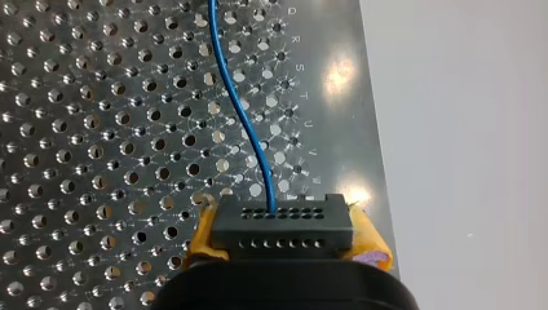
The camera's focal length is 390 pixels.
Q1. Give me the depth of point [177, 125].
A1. 26.1cm

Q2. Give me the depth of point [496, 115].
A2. 28.9cm

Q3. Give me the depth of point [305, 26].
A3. 27.3cm

